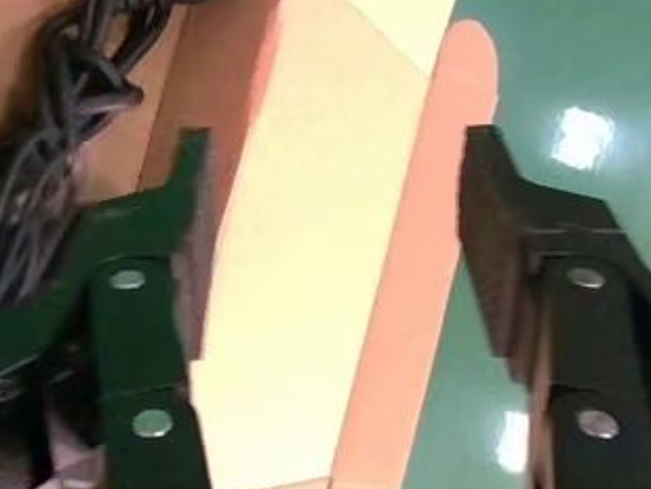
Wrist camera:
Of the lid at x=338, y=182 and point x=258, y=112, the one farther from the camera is the lid at x=338, y=182.
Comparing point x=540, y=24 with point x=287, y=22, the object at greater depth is point x=540, y=24.
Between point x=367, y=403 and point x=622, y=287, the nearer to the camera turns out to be point x=622, y=287.
